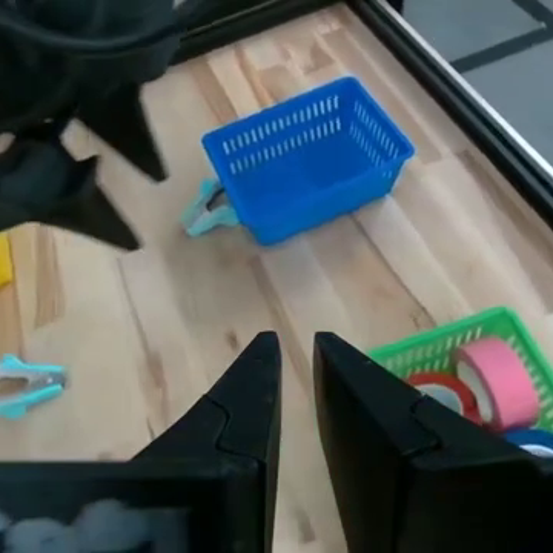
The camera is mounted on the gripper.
Suppose a tracker confused the two and placed the teal staple remover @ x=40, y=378 at the pink tape roll @ x=492, y=370's location. In the image, is its error toward the right or left?
Options: right | left
right
If the arm was aimed at the teal staple remover but stopped at the pink tape roll @ x=492, y=370, on which side of its target did it miss, left or right?
Options: right | left
right
